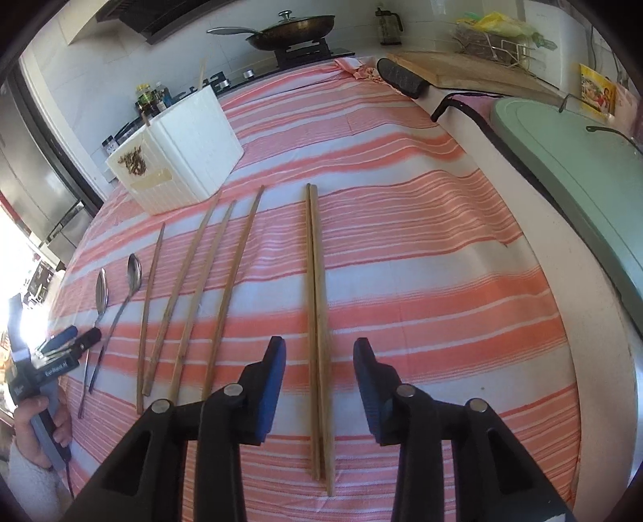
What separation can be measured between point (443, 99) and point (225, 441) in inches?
11.53

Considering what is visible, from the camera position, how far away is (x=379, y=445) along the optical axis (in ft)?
0.334

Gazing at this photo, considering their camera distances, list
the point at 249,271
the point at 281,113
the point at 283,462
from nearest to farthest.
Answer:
the point at 283,462, the point at 249,271, the point at 281,113

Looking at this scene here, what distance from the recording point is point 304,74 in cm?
45.3

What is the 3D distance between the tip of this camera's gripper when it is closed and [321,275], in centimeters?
5.4

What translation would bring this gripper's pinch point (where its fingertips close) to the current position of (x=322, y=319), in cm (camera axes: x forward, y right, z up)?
(2.2, 0.2, 1.0)

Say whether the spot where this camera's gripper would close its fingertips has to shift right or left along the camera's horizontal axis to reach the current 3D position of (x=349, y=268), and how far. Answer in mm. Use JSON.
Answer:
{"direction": "right", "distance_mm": 21}

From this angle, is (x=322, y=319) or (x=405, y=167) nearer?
(x=322, y=319)

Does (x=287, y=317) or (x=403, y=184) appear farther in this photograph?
(x=403, y=184)

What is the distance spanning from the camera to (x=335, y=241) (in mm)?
182

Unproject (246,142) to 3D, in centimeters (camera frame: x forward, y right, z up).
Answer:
(34.4, -11.5, 21.8)

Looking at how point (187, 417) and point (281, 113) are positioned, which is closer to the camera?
point (187, 417)

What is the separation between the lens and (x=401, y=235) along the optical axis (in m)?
0.168

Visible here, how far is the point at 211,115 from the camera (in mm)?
241

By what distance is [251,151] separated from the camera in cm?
31.6

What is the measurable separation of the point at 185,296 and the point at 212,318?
0.044m

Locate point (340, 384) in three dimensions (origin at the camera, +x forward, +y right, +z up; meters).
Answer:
(0.127, 0.013, -0.059)

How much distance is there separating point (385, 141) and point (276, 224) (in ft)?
0.488

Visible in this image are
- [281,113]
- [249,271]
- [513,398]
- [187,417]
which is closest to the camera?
[187,417]

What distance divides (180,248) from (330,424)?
8.87 inches

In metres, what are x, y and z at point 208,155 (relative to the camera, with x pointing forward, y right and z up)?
(0.255, -0.133, 0.149)

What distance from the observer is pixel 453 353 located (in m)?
0.116

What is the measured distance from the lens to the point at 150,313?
19.8cm

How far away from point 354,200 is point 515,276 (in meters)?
0.140

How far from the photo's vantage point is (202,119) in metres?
0.230

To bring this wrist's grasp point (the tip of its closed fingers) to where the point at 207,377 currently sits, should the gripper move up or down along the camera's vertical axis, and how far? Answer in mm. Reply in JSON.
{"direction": "down", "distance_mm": 33}

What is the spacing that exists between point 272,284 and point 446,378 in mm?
130
